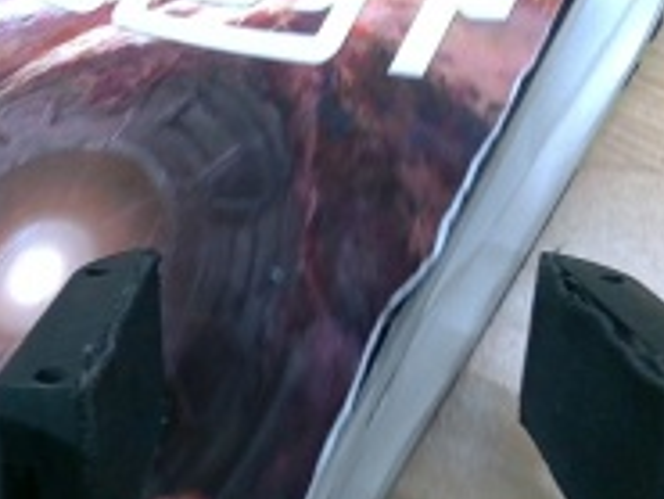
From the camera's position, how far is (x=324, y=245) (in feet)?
0.363

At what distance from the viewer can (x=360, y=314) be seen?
104mm

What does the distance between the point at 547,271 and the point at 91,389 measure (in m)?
0.054

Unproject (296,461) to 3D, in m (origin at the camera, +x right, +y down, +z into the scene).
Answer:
(-0.005, 0.027, 0.099)

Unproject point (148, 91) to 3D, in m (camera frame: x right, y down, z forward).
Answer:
(-0.033, -0.028, 0.139)

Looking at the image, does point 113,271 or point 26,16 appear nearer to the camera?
point 113,271

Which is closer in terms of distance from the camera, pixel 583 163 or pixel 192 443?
pixel 192 443

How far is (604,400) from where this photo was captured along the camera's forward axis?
81mm

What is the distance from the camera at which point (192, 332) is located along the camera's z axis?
0.367 ft

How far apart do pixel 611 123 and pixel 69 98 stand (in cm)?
9.7

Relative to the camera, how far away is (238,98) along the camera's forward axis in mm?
130

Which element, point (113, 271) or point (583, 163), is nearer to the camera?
point (113, 271)

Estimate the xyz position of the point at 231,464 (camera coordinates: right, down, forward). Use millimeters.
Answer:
(-13, 29, 101)

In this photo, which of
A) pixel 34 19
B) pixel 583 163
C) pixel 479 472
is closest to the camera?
pixel 479 472

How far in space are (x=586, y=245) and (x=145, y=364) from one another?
7.7 centimetres

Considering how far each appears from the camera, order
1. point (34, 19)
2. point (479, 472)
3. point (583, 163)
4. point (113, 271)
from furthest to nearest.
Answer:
point (34, 19) → point (583, 163) → point (479, 472) → point (113, 271)

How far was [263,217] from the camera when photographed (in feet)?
0.386

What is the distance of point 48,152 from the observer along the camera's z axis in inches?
5.48

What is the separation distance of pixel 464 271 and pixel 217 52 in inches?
2.26

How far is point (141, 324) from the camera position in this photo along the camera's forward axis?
0.084 metres

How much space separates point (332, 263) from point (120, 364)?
0.041 metres

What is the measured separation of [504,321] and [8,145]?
9.4 centimetres

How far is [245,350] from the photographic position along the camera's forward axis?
105 millimetres
